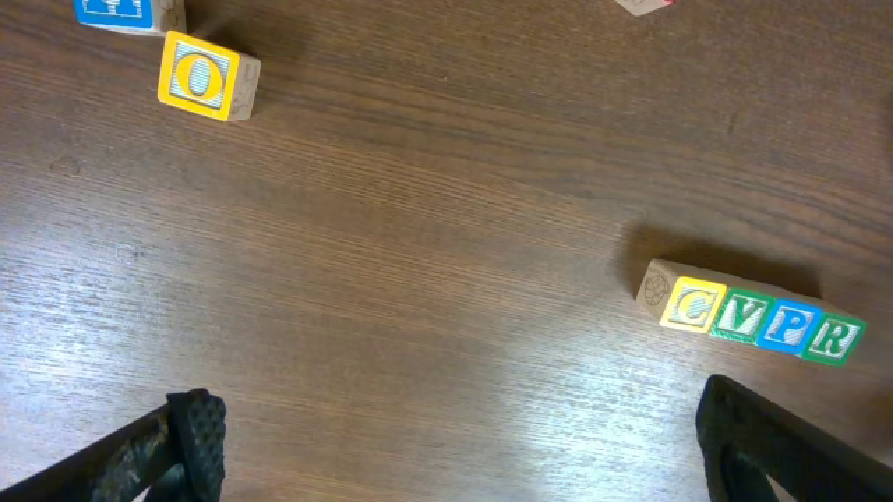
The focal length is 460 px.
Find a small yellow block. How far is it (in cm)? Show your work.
Pixel: (695, 297)
Edge pixels: (683, 329), (702, 281)
Size in pixels = √((702 - 683)² + (329 - 281)²) = 52 px
True size ≈ 2.9 cm
Distance from the camera = focal length × true size / size in pixels = 460 × 2.9 / 52 = 25.7 cm
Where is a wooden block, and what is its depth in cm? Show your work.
Pixel: (209, 74)
Edge pixels: (196, 112), (218, 46)
Size in pixels = √((218 - 196)² + (112 - 46)²) = 70 px
True size ≈ 3.0 cm
Distance from the camera = focal length × true size / size in pixels = 460 × 3.0 / 70 = 19.7 cm
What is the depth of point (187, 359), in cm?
26.8
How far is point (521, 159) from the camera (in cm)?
24.5
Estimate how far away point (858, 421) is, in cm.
31.7
